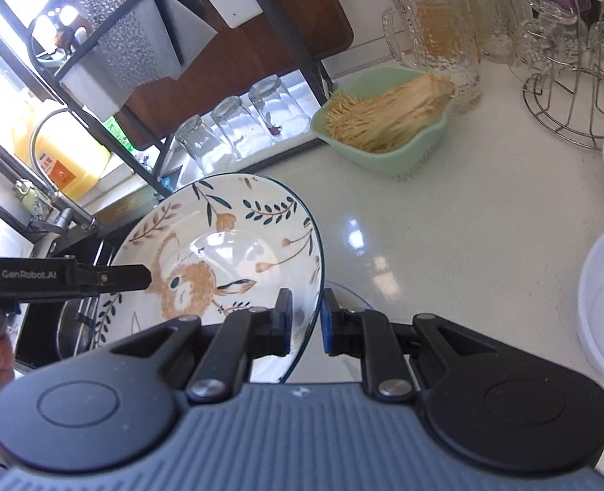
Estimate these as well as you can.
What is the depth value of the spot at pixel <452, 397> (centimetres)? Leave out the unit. 5.1
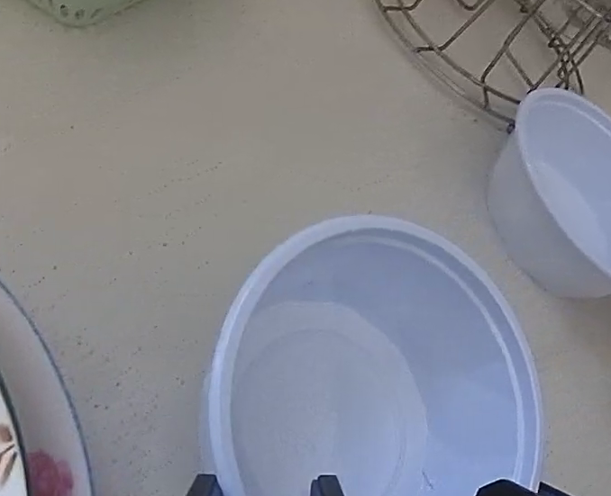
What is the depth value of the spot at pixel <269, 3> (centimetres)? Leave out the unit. 35.1
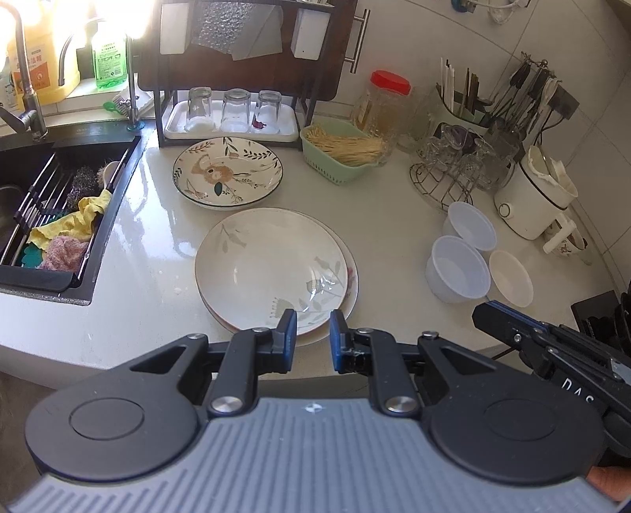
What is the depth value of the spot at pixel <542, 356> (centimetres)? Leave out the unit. 11.8
